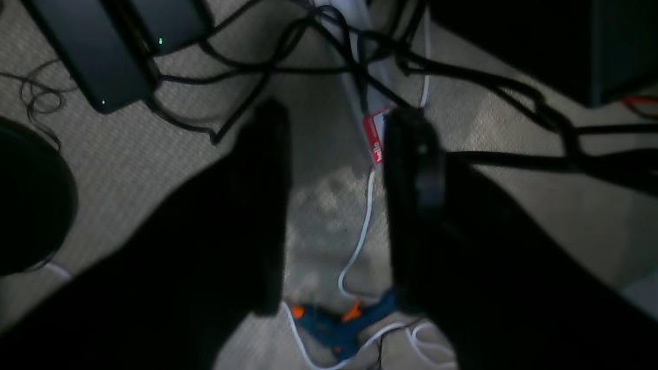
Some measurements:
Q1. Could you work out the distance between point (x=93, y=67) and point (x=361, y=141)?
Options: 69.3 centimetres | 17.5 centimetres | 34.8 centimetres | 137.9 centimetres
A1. 34.8 centimetres

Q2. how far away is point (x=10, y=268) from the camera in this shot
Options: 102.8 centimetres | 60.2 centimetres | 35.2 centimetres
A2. 60.2 centimetres

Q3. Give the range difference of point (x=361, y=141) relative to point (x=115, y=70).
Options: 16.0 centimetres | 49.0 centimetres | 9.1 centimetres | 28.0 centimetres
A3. 16.0 centimetres

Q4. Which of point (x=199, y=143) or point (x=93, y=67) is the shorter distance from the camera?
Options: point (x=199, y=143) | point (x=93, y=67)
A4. point (x=93, y=67)

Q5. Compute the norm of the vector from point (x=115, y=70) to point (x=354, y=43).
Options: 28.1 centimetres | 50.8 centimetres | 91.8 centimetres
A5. 28.1 centimetres

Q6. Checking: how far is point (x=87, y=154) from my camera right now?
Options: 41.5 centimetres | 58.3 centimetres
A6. 58.3 centimetres

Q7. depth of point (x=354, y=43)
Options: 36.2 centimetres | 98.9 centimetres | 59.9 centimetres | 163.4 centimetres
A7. 59.9 centimetres

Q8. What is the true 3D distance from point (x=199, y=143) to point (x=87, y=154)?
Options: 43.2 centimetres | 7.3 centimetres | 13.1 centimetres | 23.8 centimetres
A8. 13.1 centimetres

